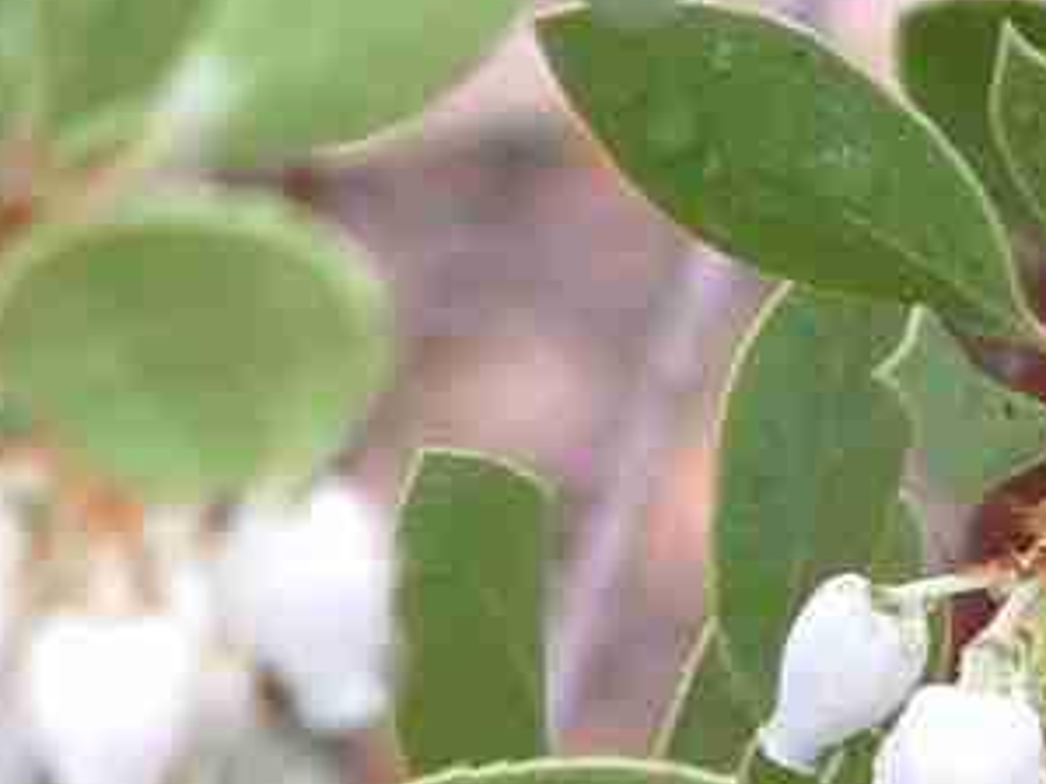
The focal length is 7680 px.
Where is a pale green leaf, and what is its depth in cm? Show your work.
Pixel: (788, 159)
Edge pixels: (543, 26), (1019, 288)
Size in pixels = √((1019 - 543)² + (288 - 26)²) = 543 px
True size ≈ 2.6 cm
Distance = focal length · true size / size in pixels = 7680 · 2.6 / 543 = 36.8 cm
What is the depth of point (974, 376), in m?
0.40
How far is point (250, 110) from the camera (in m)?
0.26
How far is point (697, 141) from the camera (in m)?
0.37
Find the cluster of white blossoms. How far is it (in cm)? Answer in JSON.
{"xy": [99, 642], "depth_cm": 26.4}
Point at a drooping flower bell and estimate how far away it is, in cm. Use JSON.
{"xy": [313, 600], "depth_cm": 26.8}
